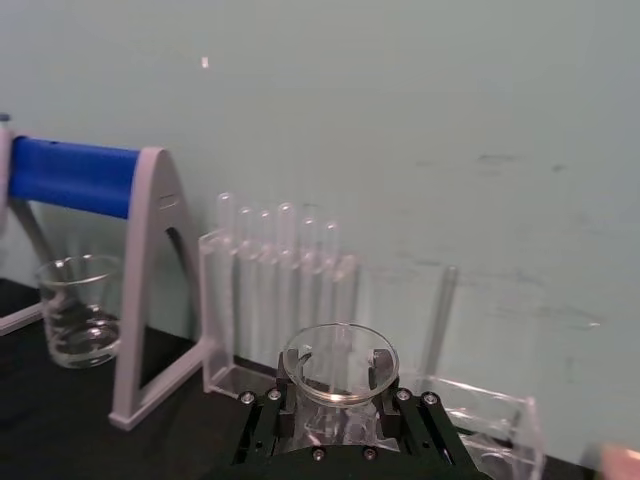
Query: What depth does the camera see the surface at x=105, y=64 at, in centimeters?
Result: 47.8 cm
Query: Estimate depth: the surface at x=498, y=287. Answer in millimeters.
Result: 365 mm
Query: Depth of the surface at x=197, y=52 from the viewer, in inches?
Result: 16.7 in
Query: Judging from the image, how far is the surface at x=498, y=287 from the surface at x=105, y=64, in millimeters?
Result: 514 mm
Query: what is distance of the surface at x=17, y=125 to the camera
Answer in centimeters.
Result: 57.4 cm
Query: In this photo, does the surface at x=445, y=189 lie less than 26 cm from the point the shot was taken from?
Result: no
